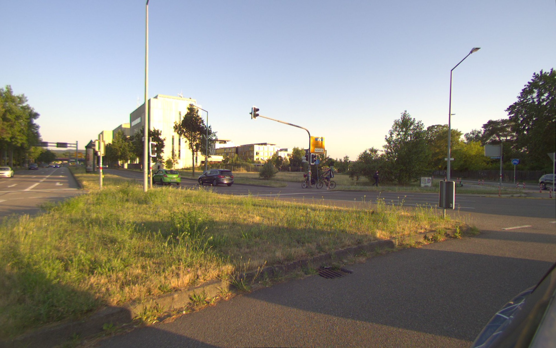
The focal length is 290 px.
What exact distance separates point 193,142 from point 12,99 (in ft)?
97.0

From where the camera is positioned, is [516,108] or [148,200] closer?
[148,200]

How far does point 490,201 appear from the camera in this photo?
1556cm

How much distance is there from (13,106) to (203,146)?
29.6 m

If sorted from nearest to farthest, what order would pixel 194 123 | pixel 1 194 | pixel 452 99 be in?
pixel 1 194, pixel 452 99, pixel 194 123

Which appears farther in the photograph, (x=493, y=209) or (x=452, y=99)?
(x=452, y=99)

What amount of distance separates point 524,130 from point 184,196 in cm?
6702

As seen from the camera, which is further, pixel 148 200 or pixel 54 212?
pixel 148 200

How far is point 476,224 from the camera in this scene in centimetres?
797

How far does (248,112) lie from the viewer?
21780mm

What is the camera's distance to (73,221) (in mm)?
6683

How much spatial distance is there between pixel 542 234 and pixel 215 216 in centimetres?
810

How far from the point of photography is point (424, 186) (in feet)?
85.6

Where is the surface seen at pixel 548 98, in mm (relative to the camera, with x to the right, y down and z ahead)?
(45578, -11573, 47862)

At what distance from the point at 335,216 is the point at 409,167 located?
2589cm

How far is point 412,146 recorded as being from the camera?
101ft

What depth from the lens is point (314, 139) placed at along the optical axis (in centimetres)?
2626

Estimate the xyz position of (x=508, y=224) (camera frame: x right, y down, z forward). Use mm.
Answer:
(6861, 1506, 8412)

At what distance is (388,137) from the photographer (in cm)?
3193

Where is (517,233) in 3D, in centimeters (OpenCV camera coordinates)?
(600, 149, 710)

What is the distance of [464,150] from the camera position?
66674 mm

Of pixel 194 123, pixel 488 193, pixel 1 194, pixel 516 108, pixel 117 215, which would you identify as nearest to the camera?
pixel 117 215

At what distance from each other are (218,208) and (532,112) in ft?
213
